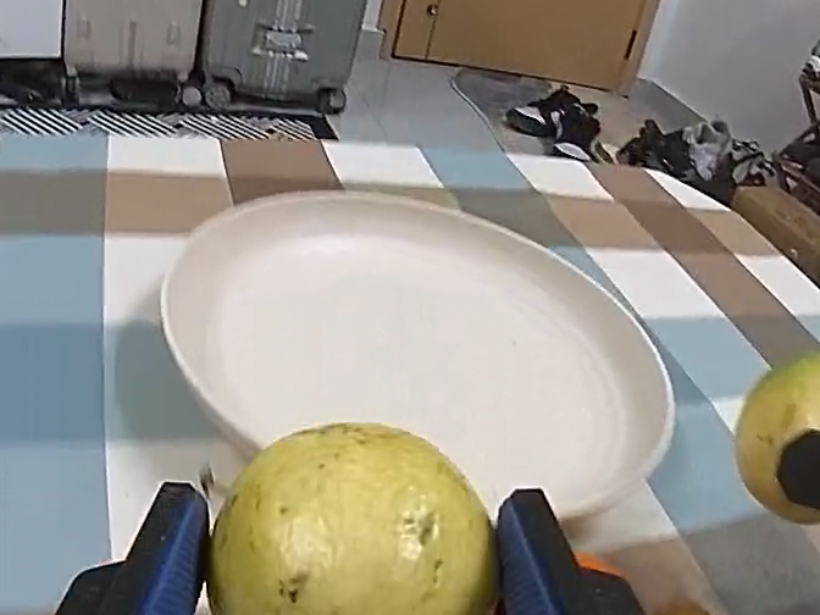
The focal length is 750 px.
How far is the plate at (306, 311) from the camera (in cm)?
34.7
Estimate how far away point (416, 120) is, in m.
2.131
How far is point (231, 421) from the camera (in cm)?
26.9
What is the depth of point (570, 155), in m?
2.078
